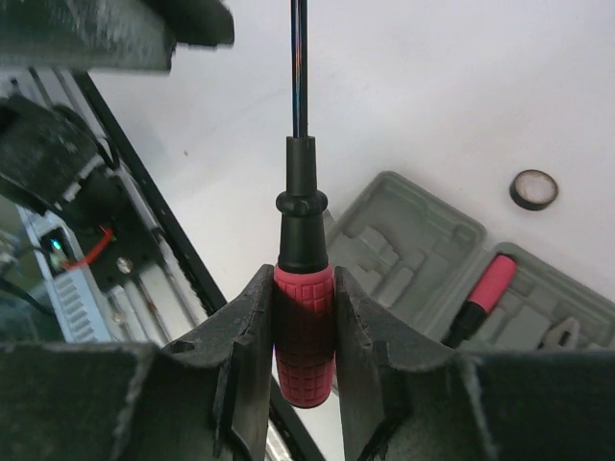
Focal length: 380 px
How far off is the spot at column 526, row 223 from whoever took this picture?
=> Looks like 36.7 cm.
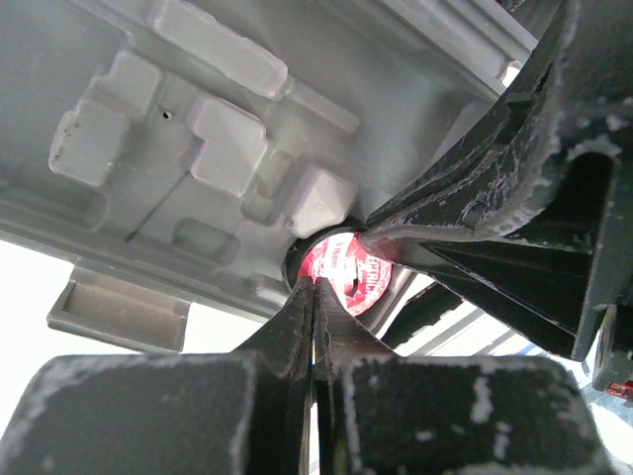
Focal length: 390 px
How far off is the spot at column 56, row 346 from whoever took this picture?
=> Looks like 16.0 cm.
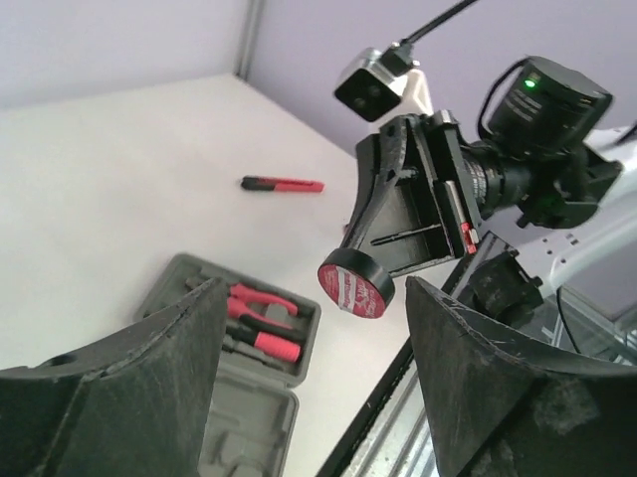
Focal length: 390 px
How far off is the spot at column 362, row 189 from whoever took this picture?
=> Looks like 27.4 cm.
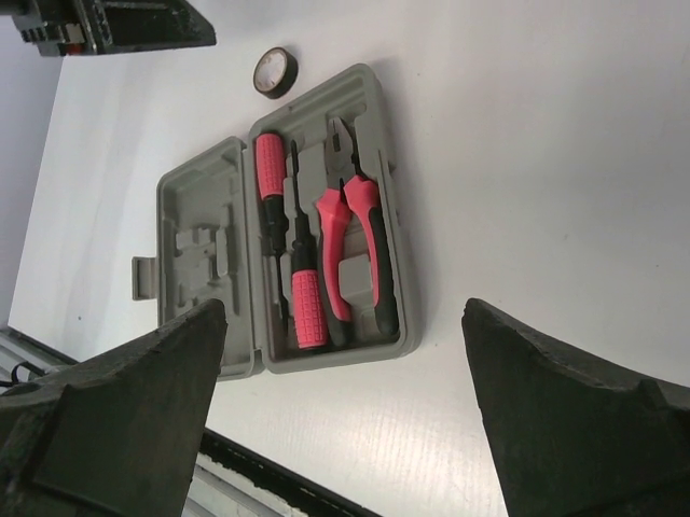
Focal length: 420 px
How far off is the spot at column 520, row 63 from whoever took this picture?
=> Looks like 25.2 cm.
